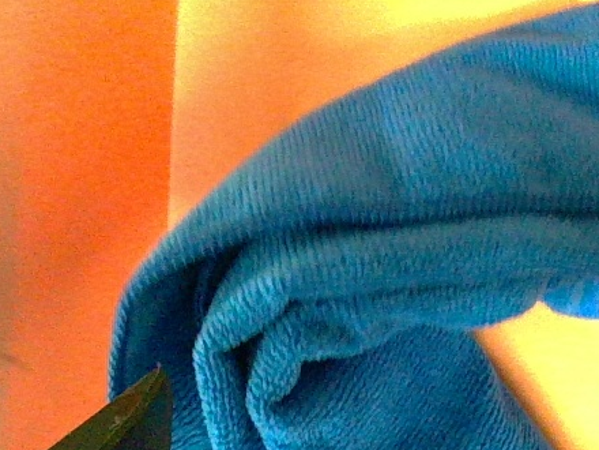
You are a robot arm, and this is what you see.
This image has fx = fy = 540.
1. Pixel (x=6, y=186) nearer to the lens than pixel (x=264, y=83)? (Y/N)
Y.
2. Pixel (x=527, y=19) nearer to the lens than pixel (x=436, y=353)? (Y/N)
N.
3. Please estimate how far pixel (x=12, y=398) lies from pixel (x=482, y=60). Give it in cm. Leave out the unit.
18.5
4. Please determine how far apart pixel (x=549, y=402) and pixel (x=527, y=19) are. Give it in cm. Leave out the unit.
14.4
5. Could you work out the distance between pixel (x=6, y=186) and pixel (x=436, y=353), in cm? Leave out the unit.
14.4
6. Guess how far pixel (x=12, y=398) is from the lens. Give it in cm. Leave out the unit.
16.7
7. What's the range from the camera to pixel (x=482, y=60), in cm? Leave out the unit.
18.3
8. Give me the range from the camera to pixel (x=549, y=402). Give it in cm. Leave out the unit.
18.9
